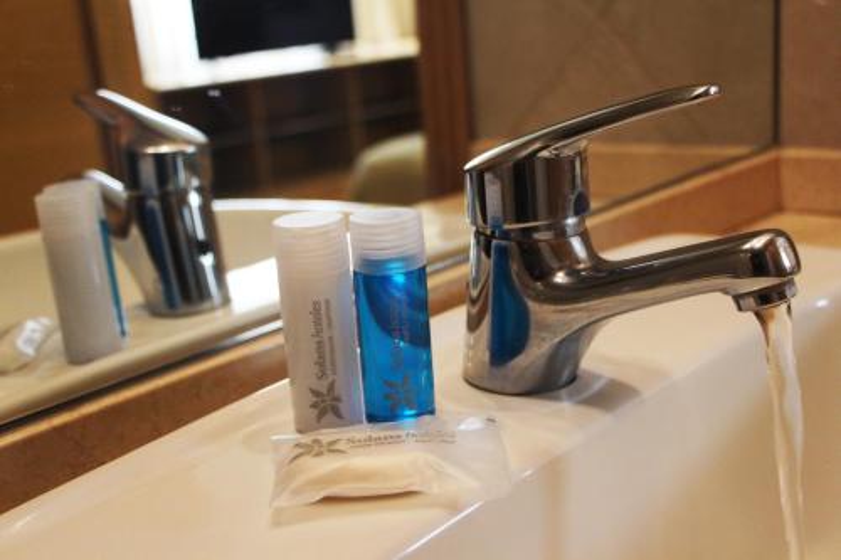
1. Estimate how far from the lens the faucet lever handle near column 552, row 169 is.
56.3 centimeters.
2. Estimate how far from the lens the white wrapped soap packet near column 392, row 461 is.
54.3 centimeters.
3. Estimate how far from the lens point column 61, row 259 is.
61.8 centimeters.
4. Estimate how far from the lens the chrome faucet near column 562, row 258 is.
57.7 centimeters.
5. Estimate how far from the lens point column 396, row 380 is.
58.0 centimeters.
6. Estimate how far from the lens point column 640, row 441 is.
59.9 centimeters.
